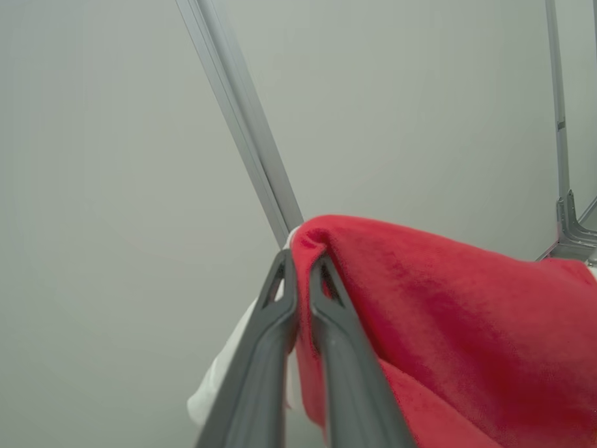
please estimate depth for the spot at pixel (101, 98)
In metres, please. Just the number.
0.458

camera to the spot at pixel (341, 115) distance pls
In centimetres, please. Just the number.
65.5

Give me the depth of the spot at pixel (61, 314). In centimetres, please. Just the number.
45.7

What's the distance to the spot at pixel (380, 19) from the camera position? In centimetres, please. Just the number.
67.0

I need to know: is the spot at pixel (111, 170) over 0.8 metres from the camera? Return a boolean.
false

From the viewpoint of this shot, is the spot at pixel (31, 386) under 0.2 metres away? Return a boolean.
false

